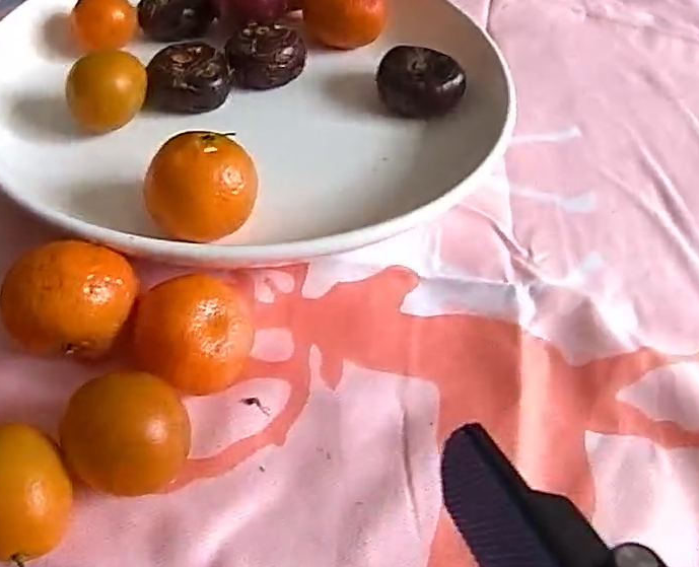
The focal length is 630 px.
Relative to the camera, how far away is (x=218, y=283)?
0.19 m

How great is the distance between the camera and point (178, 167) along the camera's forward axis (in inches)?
7.90

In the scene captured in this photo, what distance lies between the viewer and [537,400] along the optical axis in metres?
0.20

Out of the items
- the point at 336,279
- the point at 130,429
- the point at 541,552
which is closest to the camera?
the point at 541,552

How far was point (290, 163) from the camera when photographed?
0.26 m

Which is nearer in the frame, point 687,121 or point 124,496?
point 124,496

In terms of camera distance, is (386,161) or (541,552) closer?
(541,552)

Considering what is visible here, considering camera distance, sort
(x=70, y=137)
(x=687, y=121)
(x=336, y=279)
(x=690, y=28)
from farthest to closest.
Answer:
(x=690, y=28), (x=687, y=121), (x=70, y=137), (x=336, y=279)

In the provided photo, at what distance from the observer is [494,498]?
9.9cm

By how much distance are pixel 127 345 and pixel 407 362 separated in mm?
94

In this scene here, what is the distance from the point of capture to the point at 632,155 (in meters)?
0.29

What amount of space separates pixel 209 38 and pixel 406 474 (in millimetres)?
246

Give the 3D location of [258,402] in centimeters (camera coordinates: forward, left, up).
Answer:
(19.5, 2.8, -3.8)

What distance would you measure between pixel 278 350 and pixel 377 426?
4.3 cm

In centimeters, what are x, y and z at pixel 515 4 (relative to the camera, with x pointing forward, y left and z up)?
(37.9, -12.0, 18.0)

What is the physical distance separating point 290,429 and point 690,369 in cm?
15.3

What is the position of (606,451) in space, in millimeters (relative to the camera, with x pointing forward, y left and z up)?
(195, -90, -56)

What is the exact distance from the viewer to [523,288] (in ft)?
0.76

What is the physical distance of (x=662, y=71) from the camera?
0.35 meters

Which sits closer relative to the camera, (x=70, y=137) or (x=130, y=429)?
(x=130, y=429)

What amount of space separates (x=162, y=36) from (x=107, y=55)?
72 mm

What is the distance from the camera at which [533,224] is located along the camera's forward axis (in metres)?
0.26
